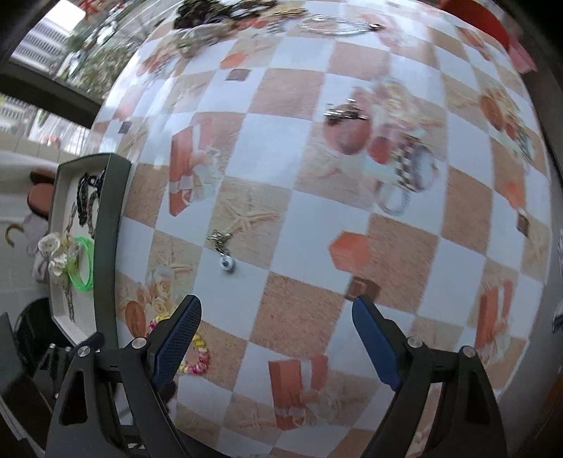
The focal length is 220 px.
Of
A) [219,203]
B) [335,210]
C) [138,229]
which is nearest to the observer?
[335,210]

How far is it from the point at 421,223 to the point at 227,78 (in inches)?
9.58

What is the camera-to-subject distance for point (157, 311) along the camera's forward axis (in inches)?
7.69

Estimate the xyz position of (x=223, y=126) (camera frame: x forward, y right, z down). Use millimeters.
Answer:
(185, -51, -110)

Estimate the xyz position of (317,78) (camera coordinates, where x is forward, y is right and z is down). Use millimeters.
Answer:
(165, 41, -159)

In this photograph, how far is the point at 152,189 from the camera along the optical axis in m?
0.201

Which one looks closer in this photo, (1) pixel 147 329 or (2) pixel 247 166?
(2) pixel 247 166

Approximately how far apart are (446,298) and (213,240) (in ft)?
0.687

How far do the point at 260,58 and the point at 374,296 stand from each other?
0.268 m

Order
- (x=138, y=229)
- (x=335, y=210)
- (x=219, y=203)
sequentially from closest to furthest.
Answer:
(x=335, y=210) < (x=219, y=203) < (x=138, y=229)

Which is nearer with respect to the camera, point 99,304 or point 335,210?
point 335,210

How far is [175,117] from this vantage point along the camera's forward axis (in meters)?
0.200

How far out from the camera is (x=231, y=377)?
0.574ft

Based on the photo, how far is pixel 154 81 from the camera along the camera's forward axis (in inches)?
8.47

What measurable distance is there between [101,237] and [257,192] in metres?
0.187

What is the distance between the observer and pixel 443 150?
0.452 ft

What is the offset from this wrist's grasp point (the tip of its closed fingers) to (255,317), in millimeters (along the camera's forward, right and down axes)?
(42, -18, 27)

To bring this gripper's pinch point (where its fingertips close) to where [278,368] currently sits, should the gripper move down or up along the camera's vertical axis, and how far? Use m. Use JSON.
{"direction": "down", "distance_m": 0.076}

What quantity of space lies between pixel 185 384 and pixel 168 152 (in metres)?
0.256

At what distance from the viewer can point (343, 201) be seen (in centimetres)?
15.9

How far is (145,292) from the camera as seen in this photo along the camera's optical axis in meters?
0.200

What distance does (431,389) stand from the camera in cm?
13.1

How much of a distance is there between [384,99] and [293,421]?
0.322m

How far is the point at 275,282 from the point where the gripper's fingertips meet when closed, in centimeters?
4.0

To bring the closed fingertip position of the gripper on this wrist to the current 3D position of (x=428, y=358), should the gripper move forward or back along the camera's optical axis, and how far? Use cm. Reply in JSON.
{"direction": "back", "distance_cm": 7.4}

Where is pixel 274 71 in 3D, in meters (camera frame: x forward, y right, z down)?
(0.176, -0.001, -0.177)

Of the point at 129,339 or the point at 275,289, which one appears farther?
the point at 129,339
